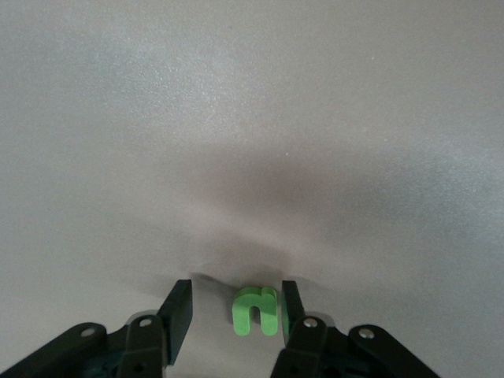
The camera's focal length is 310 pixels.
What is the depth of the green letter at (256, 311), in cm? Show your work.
Actual span ~ 2.3 cm
Endpoints: (232, 311), (276, 311)
Span in the image = 276 - 232 = 44 px
Distance from the camera = focal length * actual span / span in the image = 310 * 2.3 / 44 = 16.2 cm
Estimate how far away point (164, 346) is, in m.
0.099
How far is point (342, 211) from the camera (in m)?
0.154
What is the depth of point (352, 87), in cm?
14.3
